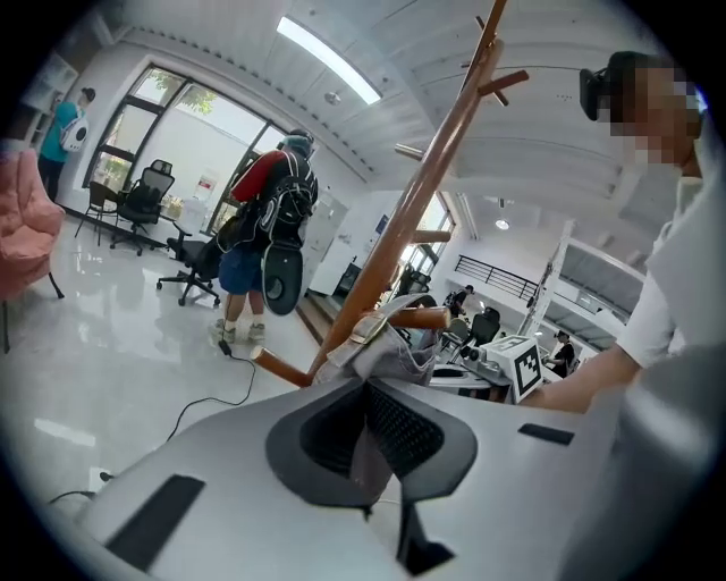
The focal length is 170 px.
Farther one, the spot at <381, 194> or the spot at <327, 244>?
the spot at <381, 194>
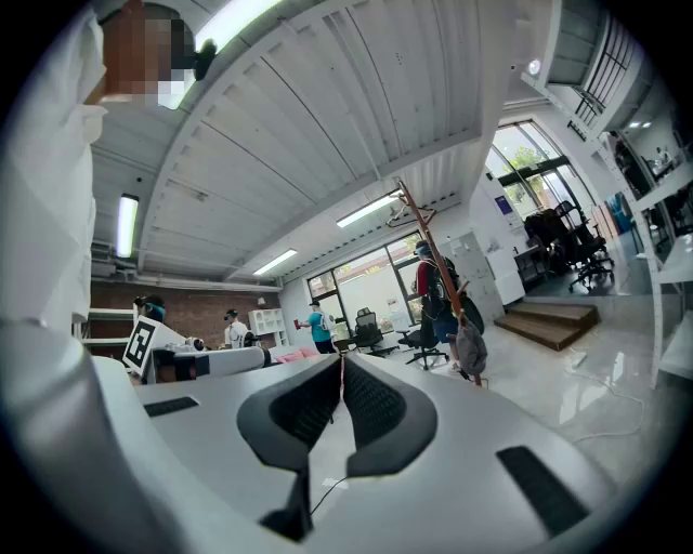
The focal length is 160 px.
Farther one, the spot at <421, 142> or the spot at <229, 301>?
the spot at <229, 301>
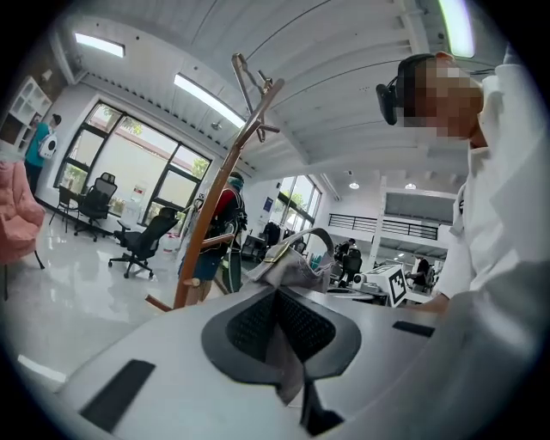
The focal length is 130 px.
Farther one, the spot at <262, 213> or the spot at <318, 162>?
the spot at <262, 213>
